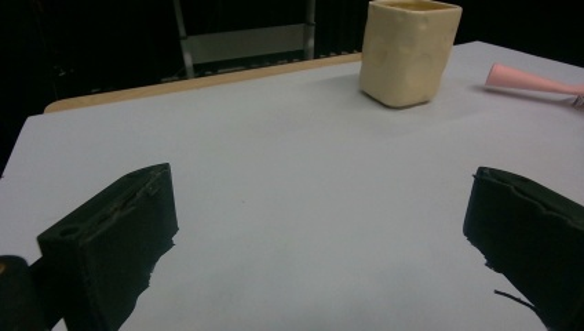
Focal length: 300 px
d_depth(the surface at (331, 116), the surface at (351, 178)): 3.7 in
the surface at (340, 202) depth value: 9.4 in
measured distance the surface at (331, 116) to the surface at (489, 134): 6.9 in
greater camera distance (the surface at (376, 233), the surface at (241, 288)): the surface at (376, 233)
